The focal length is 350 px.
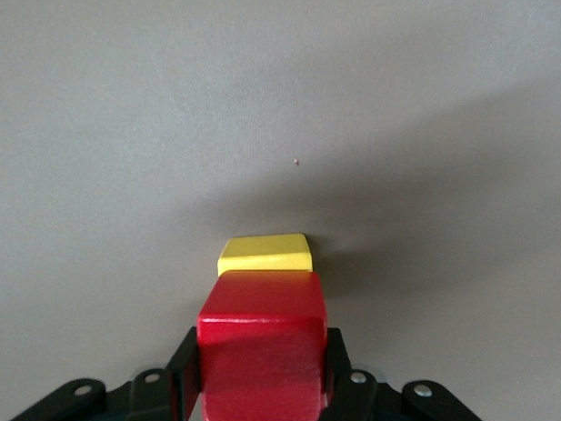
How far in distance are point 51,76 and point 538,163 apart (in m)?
0.301

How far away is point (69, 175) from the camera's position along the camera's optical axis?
0.696 feet

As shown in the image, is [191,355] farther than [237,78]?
No

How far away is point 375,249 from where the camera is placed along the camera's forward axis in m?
0.228

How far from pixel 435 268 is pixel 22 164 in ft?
0.873

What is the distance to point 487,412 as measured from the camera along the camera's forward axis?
25.3 centimetres

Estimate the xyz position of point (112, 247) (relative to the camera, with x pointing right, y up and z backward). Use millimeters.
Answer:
(-105, -23, -221)

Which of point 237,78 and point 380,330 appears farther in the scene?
point 380,330

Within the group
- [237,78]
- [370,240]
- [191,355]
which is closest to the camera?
[191,355]

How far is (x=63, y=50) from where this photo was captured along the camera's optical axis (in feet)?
0.656

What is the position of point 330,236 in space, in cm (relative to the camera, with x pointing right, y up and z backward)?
(3.2, -1.7, -22.5)

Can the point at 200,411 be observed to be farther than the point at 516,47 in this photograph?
Yes

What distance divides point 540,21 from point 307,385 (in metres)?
0.243

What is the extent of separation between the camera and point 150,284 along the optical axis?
0.741ft

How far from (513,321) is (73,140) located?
0.311 m

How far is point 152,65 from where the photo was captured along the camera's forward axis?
20.3 centimetres

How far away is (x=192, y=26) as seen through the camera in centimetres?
20.1

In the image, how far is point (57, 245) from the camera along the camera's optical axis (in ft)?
0.719

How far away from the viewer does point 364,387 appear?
0.355ft

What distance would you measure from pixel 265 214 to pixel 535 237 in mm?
182

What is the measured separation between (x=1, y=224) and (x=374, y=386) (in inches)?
9.09

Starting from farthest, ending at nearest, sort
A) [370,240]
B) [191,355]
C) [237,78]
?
[370,240]
[237,78]
[191,355]

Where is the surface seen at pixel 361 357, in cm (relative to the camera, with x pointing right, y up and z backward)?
(5.6, -10.2, -24.0)
